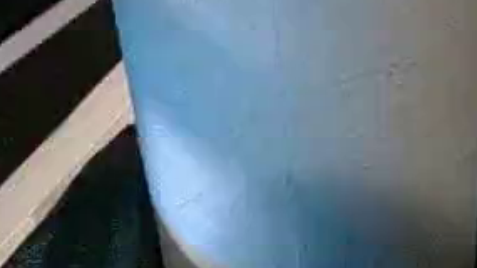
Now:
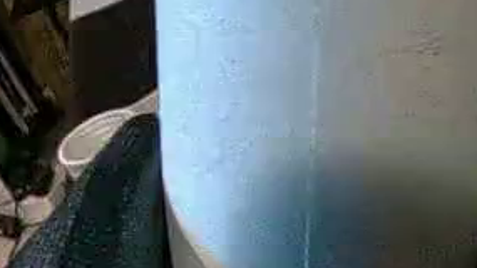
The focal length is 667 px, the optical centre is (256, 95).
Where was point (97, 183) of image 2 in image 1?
on the gripper
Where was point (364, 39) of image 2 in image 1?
moved
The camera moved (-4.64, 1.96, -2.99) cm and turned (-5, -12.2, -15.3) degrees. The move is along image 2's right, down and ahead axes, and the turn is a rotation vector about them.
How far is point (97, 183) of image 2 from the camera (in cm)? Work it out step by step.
Same point in image 1: it moves with the camera, so can't triangulate
Depth by eye ≈ 8.2 cm
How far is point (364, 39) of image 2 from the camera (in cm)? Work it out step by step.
Same point in image 1: it moved, so can't triangulate
Depth by eye ≈ 6.2 cm
